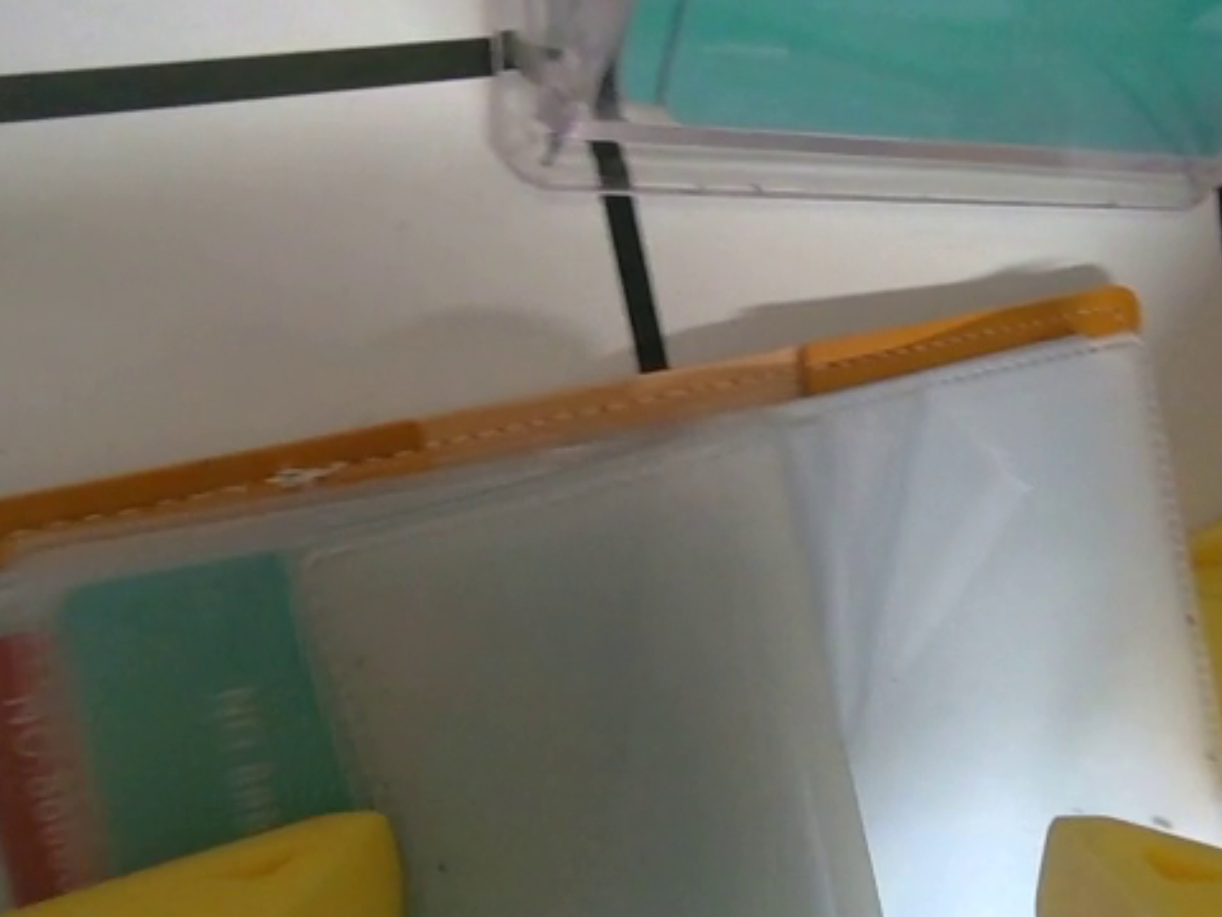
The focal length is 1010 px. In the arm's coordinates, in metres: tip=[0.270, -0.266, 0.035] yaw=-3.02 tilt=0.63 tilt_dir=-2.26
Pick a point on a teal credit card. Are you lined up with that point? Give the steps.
Teal credit card: at (210, 750)
Going straight down, the gripper lands at: (651, 809)
Offset right in the image: about -0.042 m
Offset up in the image: about 0.010 m
Image right, in the arm's axes = (cos(yaw), sin(yaw)) = (cos(-3.02), sin(-3.02)) = (-0.993, -0.121)
Image up, in the arm's axes = (-sin(yaw), cos(yaw)) = (0.121, -0.993)
Move = offset right * image right + offset up * image up = -0.042 * (-0.993, -0.121) + 0.010 * (0.121, -0.993) = (0.043, -0.005) m
Target = tip + move = (0.270, -0.266) + (0.043, -0.005) = (0.313, -0.271) m
Distance to move = sqrt(0.043^2 + (-0.005)^2) = 0.043 m
Lined up (within 0.02 m)? 0.043 >= 0.02, so no
